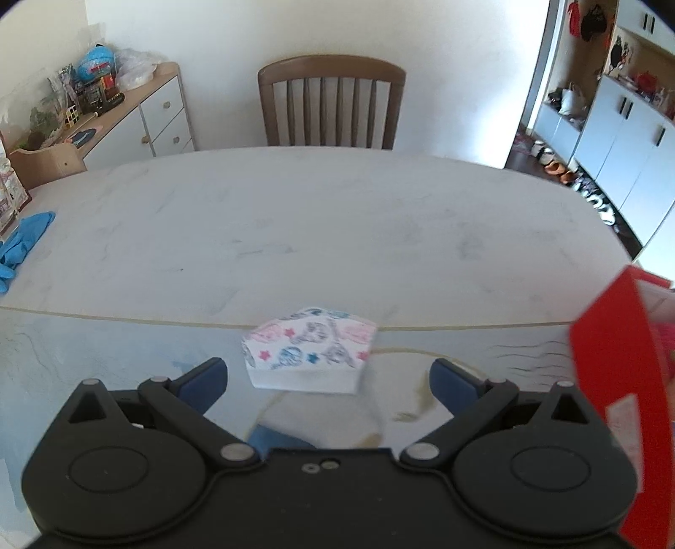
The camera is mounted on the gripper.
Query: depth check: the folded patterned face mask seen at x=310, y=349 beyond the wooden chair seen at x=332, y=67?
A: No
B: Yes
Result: A
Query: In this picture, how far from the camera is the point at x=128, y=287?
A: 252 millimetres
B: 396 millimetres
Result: A
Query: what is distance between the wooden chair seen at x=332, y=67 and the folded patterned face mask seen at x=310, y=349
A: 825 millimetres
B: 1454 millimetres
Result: A
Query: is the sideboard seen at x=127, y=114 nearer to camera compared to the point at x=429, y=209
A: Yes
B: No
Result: B
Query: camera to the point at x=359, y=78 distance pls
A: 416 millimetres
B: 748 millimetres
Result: B
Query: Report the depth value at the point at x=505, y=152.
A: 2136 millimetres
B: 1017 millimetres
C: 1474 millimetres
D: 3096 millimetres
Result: B
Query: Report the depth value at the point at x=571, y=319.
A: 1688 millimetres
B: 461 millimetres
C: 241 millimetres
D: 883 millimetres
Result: C
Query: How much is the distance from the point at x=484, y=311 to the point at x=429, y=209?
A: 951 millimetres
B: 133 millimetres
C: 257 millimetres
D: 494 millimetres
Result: B
